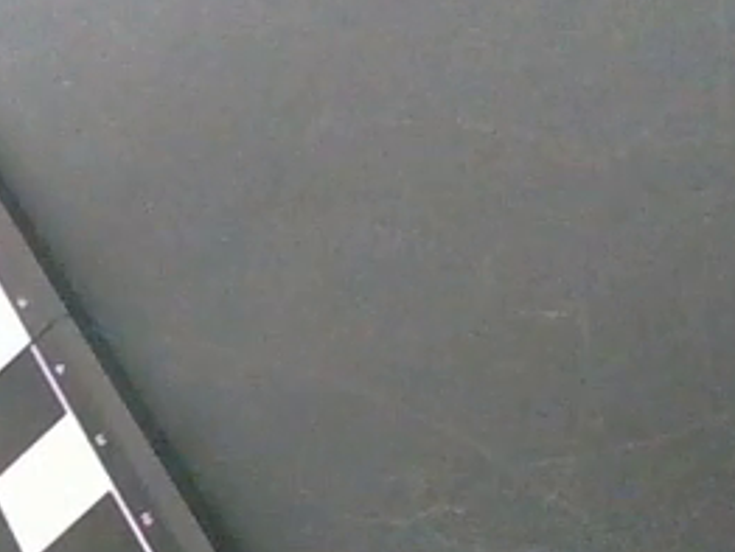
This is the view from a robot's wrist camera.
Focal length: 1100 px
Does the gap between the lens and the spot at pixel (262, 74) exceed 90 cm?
no
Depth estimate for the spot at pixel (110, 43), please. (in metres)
~0.413 m
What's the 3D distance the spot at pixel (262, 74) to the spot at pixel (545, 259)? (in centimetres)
~13.0 cm
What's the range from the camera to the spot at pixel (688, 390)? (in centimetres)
~25.5 cm
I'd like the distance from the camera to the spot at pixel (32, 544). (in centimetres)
~29.7 cm
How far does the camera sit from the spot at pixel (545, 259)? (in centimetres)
~28.9 cm
